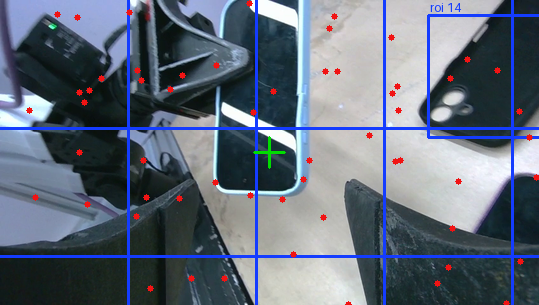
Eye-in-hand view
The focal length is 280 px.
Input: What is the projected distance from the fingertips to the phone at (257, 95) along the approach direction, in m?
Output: ~0.067 m
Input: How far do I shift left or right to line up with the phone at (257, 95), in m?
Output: 0.010 m left
